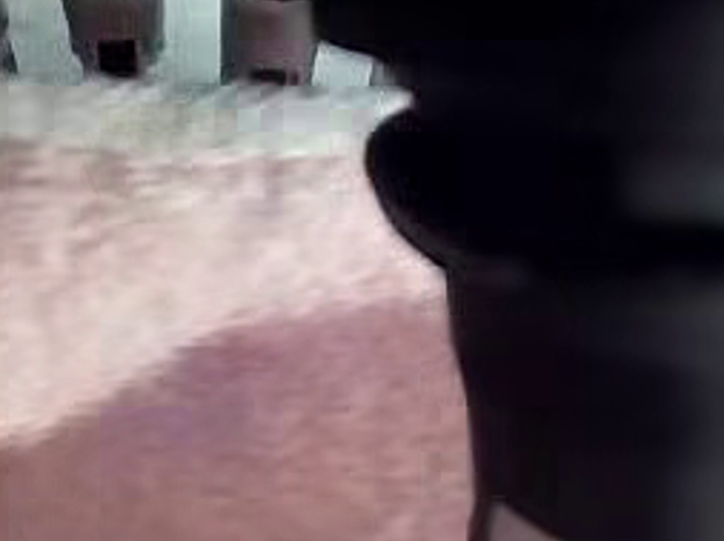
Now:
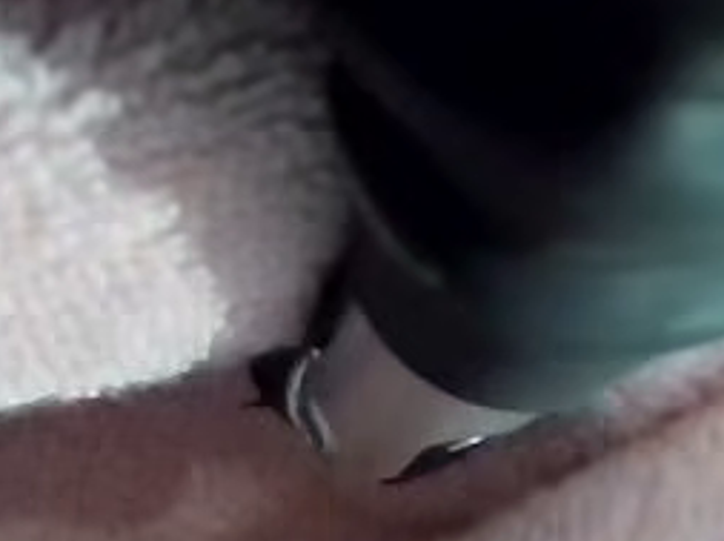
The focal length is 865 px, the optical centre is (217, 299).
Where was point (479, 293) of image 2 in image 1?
moved
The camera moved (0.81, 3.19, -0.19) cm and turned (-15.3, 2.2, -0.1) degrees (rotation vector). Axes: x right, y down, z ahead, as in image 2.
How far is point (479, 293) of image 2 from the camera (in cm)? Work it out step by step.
Same point in image 1: it moved, so can't triangulate
Depth by eye ~ 7.7 cm
